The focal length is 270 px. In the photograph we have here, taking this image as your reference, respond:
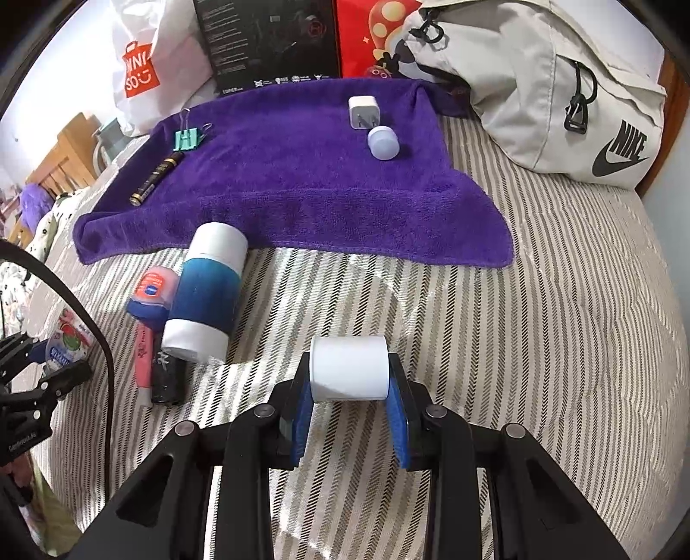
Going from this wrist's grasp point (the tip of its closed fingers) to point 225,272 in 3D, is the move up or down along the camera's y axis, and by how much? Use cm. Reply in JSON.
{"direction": "up", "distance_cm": 4.7}

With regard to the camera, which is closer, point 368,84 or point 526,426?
point 526,426

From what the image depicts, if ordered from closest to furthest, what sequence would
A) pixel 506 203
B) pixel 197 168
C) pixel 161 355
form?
pixel 161 355 → pixel 506 203 → pixel 197 168

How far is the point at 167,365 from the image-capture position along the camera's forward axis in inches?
4.72

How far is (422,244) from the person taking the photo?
0.139m

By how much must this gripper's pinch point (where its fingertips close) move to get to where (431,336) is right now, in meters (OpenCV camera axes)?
(0.041, -0.014, 0.002)

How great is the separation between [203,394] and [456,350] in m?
0.138

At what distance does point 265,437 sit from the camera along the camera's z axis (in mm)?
68

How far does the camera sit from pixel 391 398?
0.092 metres

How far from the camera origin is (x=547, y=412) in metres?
0.105

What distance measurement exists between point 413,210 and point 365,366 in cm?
7.9

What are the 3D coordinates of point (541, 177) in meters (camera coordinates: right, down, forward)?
(0.184, -0.112, 0.189)

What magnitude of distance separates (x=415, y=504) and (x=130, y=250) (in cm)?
27.2

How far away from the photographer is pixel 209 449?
62 mm

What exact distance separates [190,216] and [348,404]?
14.7 centimetres

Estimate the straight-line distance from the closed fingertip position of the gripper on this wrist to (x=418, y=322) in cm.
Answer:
4.1

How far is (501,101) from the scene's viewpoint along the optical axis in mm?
166

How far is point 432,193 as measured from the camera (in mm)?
125

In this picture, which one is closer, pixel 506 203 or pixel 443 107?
pixel 506 203

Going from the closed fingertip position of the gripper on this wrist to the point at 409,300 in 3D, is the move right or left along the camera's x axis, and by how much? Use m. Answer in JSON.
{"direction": "right", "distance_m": 0.031}

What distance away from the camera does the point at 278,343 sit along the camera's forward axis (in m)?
0.135

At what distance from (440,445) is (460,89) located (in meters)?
0.328

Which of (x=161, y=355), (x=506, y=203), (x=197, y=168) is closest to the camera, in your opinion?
(x=161, y=355)

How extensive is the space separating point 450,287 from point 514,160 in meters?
0.169

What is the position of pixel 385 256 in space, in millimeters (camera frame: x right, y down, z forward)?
(20, -22, 152)

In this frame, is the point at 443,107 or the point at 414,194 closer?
the point at 414,194

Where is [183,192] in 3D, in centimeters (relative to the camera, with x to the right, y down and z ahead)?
(-15.6, -9.5, 20.0)
